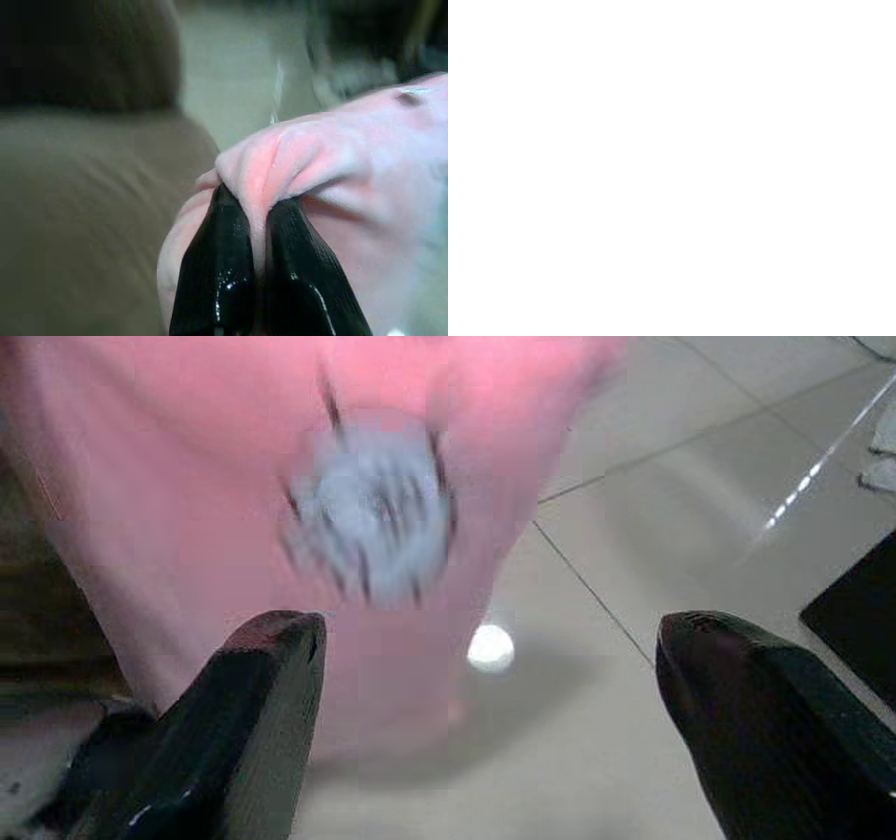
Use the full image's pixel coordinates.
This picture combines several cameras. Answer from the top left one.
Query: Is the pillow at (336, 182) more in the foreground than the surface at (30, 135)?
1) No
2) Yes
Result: 2
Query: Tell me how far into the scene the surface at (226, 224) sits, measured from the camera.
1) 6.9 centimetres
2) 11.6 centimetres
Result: 1
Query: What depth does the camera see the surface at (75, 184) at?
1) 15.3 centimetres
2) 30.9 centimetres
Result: 2
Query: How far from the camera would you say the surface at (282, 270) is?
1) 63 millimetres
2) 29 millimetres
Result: 1
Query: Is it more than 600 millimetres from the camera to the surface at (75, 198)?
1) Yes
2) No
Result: 2
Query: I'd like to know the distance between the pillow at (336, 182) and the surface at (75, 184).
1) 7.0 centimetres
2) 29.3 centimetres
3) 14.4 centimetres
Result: 2
